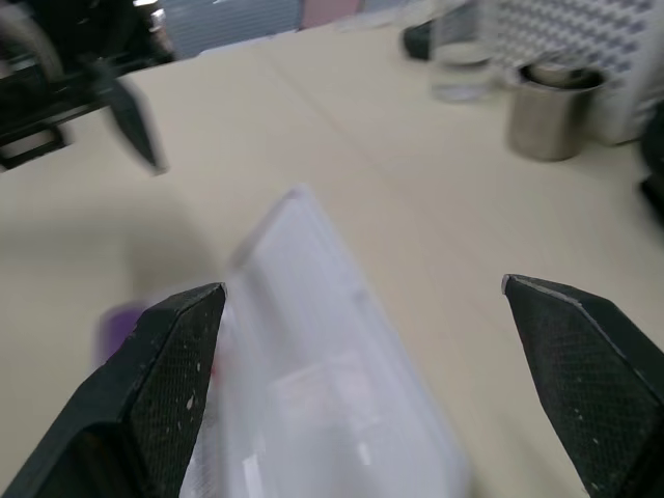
Which object has the greater depth, the spot at [211, 420] or the spot at [442, 481]?
[a] the spot at [211, 420]
[b] the spot at [442, 481]
=> a
What's the depth to the spot at [349, 312]?
[a] 0.122 m
[b] 0.186 m
=> b
Length of the straight line joining the spot at [632, 37] and the spot at [268, 218]?
[a] 0.641 m
[b] 0.308 m
=> b
The spot at [442, 481] from the spot at [349, 312], distance?
[a] 0.200 m
[b] 0.323 m
[c] 0.124 m
[d] 0.077 m
=> d
Looking at this photo, is the spot at [558, 133] farther from the camera than the spot at [471, 36]?
[a] No
[b] Yes
=> a
closer one? the spot at [268, 218] / the spot at [632, 37]
[a] the spot at [632, 37]
[b] the spot at [268, 218]
=> b
distance the spot at [211, 420] and the spot at [471, 36]
[a] 0.818 m
[b] 0.420 m
[c] 1.596 m
=> b
